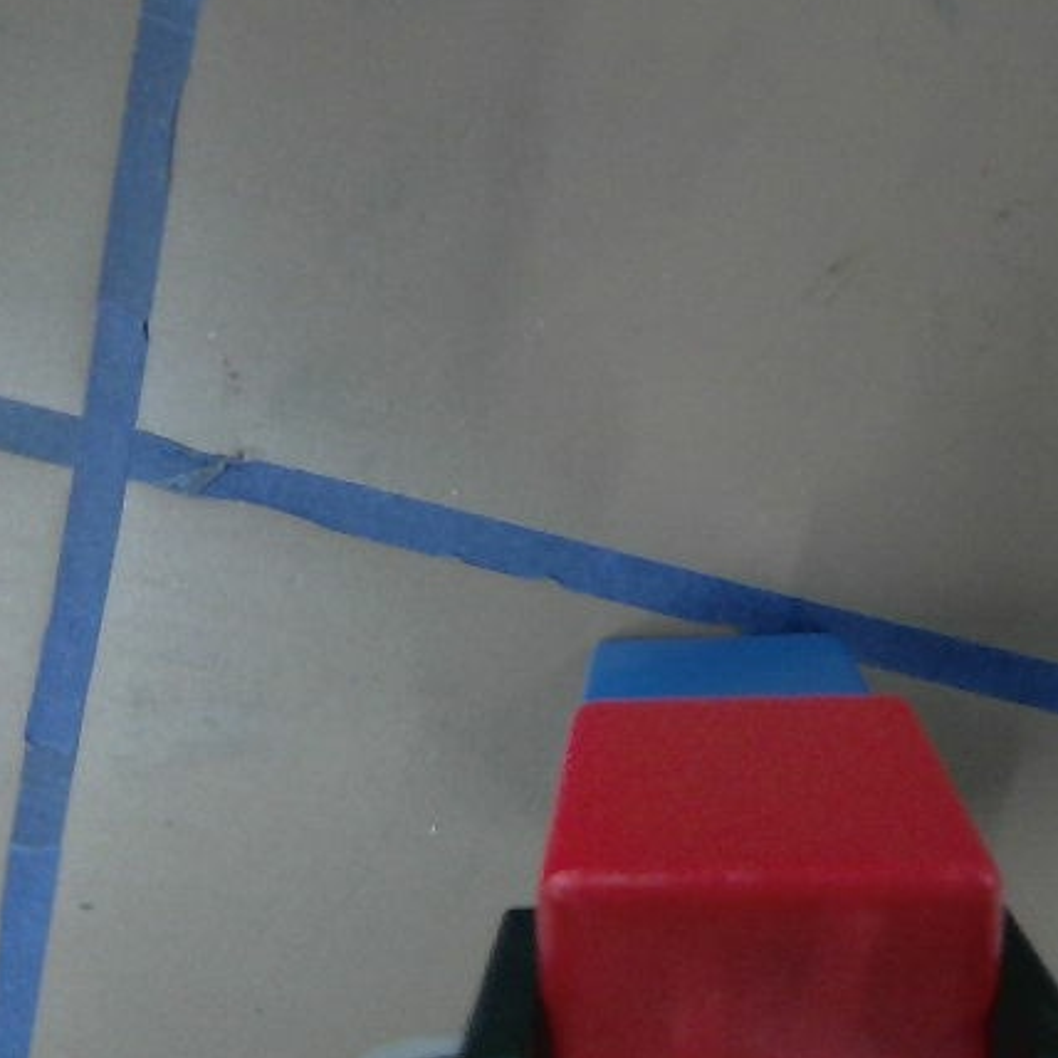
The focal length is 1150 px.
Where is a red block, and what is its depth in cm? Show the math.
Position in the image: (770, 913)
Edges: (540, 922), (999, 922)
Size in pixels = 999 − 540 = 459 px
Physical size ≈ 5.2 cm
Distance = focal length × physical size ÷ size in pixels = 1150 × 5.2 ÷ 459 = 13.0 cm
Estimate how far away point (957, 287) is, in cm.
21.0
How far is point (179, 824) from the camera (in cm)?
23.1
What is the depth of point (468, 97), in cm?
20.2
